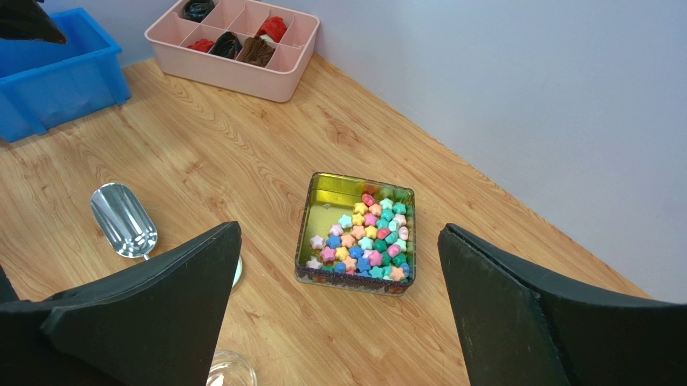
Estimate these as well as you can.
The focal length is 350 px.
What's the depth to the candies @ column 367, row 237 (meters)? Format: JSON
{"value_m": 0.554}

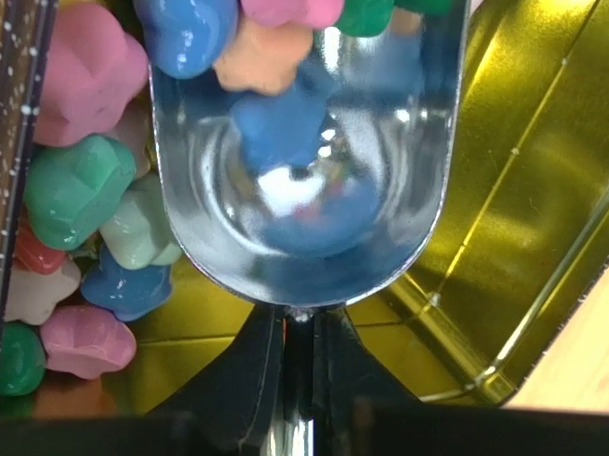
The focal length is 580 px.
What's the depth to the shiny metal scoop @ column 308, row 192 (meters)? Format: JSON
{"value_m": 0.118}

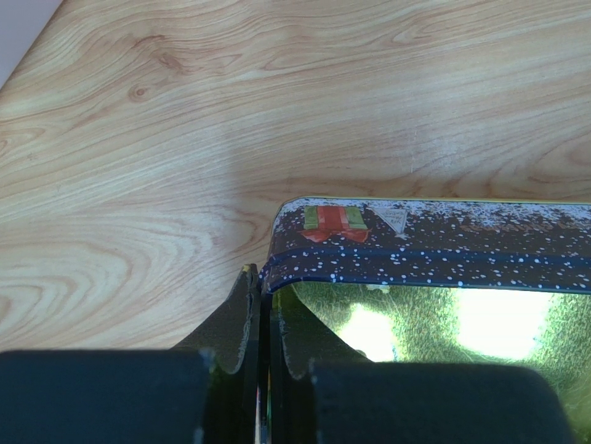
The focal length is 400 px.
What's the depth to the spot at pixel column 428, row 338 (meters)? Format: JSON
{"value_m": 0.187}

